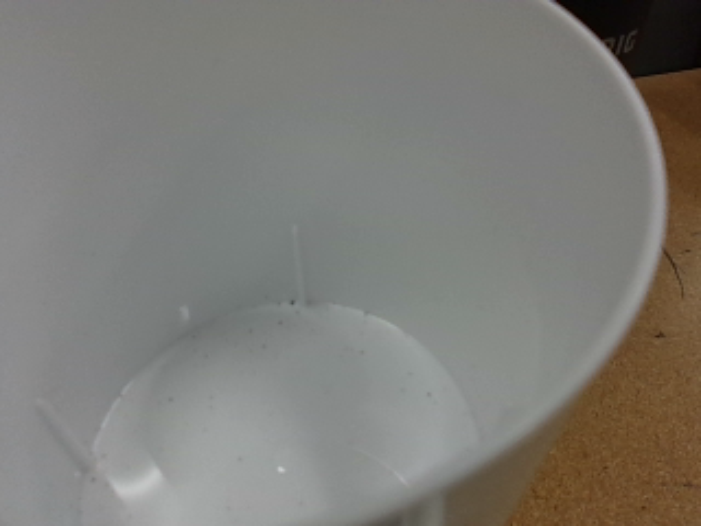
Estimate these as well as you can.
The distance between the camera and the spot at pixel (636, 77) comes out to 34 inches.
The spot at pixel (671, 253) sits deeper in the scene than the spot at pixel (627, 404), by 5 inches.
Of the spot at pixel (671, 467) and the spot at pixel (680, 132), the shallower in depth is the spot at pixel (671, 467).
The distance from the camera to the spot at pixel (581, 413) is 17 inches.
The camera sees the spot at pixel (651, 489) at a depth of 15 inches.
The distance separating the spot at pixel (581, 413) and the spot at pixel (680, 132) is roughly 17 inches.
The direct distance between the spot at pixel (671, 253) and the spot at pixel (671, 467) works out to 9 inches.
